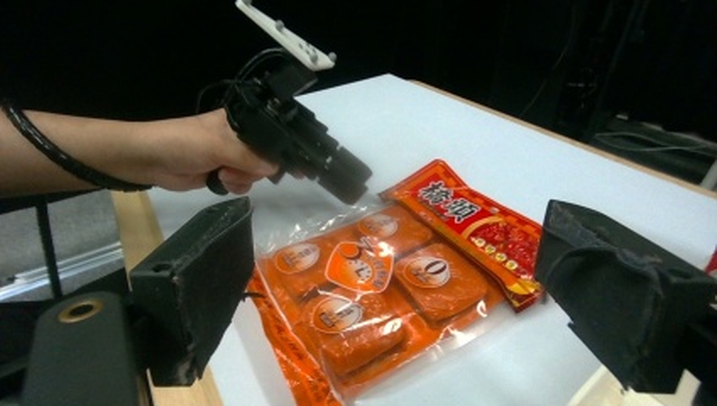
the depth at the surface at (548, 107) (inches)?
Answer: That's 61.7 in.
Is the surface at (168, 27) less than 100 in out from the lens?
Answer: yes
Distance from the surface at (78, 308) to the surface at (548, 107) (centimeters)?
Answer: That's roughly 178.9 cm.
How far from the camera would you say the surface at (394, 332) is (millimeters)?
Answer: It's 255 mm away.
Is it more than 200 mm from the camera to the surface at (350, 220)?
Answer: yes
